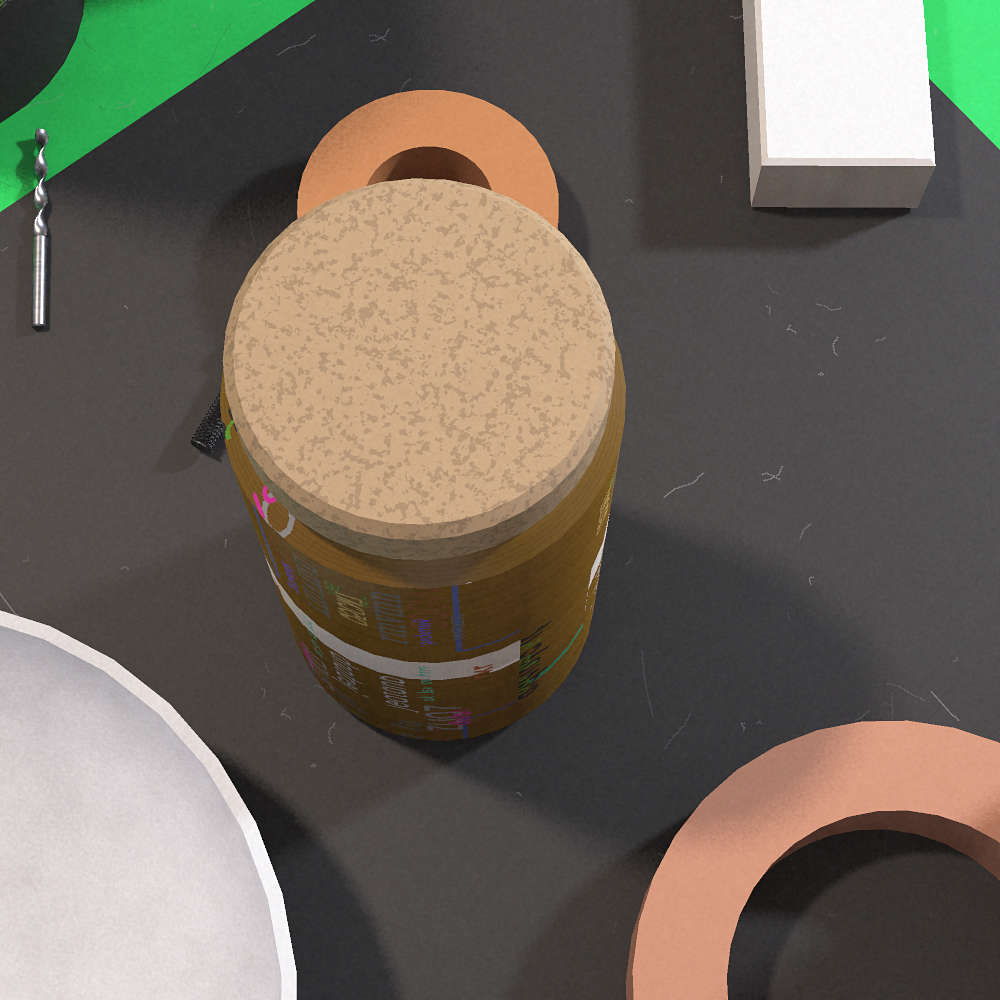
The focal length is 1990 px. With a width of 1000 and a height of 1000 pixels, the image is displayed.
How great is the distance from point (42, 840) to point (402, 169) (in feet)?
0.606

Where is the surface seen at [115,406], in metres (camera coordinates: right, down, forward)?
(-0.094, -0.023, 0.488)

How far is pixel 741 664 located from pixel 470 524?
0.160 metres

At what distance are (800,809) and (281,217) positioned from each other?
0.649 feet

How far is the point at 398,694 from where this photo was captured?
0.416m

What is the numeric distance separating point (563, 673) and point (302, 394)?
14.2 centimetres

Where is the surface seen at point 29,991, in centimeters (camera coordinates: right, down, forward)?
(-10.4, 10.8, 43.8)

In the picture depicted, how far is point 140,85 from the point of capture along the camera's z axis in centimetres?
51.8

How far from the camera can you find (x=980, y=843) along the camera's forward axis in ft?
1.437

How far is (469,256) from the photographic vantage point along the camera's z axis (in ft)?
1.109

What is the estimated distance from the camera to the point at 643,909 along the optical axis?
1.393ft

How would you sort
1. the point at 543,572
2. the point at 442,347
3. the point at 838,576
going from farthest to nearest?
1. the point at 838,576
2. the point at 543,572
3. the point at 442,347

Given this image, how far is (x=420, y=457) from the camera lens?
1.070ft

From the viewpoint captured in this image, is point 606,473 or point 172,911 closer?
point 606,473

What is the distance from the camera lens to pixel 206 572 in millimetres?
474

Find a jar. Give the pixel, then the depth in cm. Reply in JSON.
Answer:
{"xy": [427, 449], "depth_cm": 32.7}

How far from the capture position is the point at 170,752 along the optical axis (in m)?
0.421
